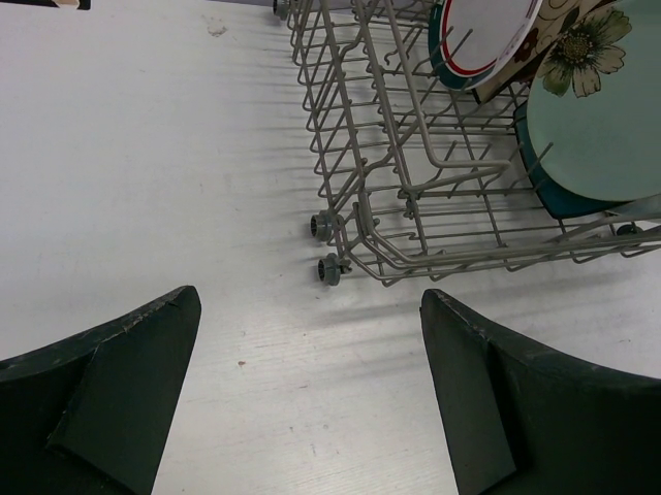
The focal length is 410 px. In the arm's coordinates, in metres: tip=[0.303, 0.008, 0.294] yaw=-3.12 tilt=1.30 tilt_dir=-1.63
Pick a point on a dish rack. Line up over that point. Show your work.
Dish rack: at (398, 141)
Spot straight below the gripper: (241, 376)
Gap right in the image: about 0.085 m
Gap up in the image: about 0.148 m
Image right, in the arm's axes = (cos(yaw), sin(yaw)) = (cos(-3.12), sin(-3.12)) = (-1.000, -0.022)
Image up, in the arm's axes = (-sin(yaw), cos(yaw)) = (0.022, -1.000)
Move = gap right * image right + gap up * image up = 0.085 * (-1.000, -0.022) + 0.148 * (0.022, -1.000) = (-0.082, -0.150) m
Goal = tip + move = (0.303, 0.008) + (-0.082, -0.150) = (0.221, -0.142) m
Length of the move = sqrt((-0.082)^2 + (-0.150)^2) = 0.171 m
Lined up before the move (within 0.02 m)? 0.171 >= 0.02, so no
